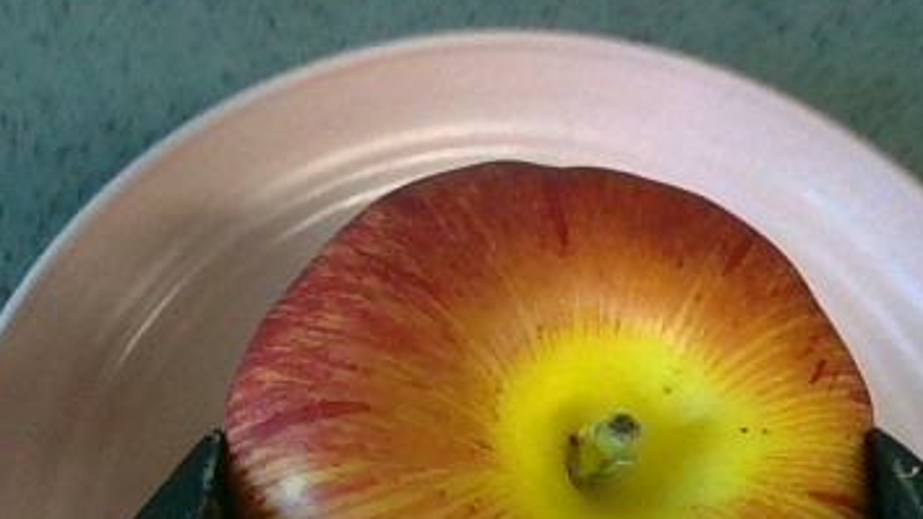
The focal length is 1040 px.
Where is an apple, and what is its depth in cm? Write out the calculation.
Position in the image: (546, 423)
Edges: (235, 500), (866, 500)
Apparent span = 866 − 235 = 631 px
Real span ≈ 5.4 cm
Depth = focal length × real span ÷ apparent span = 1040 × 5.4 ÷ 631 = 8.9 cm
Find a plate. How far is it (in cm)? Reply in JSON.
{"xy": [100, 376], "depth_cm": 18.9}
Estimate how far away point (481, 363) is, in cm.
9.1
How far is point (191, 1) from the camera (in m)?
0.26
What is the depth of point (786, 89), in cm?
25.3
